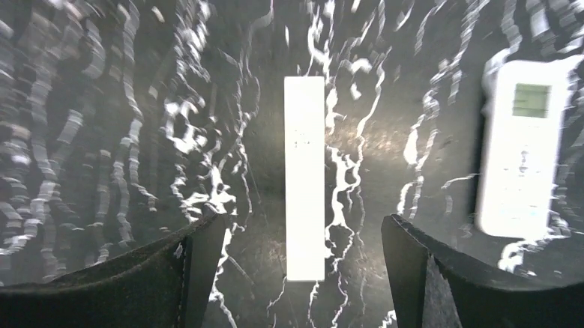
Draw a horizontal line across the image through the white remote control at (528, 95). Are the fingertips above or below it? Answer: Below
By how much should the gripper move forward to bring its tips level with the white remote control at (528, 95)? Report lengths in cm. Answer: 11.8 cm
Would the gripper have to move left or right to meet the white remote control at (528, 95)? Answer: Right
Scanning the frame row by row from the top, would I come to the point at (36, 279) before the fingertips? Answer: No
